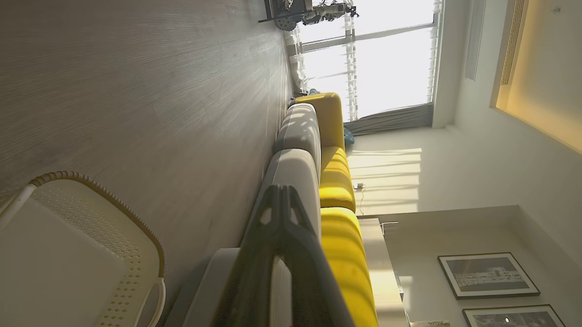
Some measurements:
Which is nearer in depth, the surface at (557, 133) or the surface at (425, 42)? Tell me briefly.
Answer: That's the surface at (557, 133).
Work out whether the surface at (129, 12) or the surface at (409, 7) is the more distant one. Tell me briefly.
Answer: That's the surface at (409, 7).
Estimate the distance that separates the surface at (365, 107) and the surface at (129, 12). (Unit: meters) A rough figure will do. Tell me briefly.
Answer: Close to 3.8 meters.
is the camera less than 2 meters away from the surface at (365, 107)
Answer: No
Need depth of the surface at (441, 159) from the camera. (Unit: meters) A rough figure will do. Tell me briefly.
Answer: The depth is 3.1 meters.
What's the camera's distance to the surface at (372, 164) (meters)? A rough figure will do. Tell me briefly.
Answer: The camera is 3.3 meters from the surface at (372, 164).
